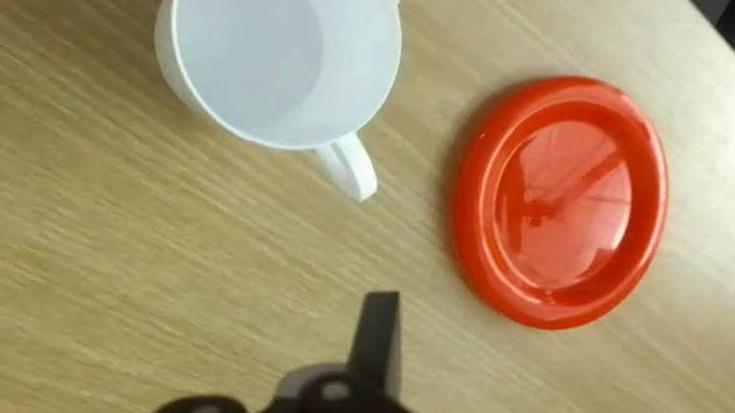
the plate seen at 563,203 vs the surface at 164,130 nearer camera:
surface at 164,130
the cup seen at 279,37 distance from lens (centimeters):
31
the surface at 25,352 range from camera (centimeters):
29
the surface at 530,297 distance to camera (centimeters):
37
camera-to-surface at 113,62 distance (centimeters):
29
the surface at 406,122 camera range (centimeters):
34
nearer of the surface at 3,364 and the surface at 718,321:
surface at 3,364
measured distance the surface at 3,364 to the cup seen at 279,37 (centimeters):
16
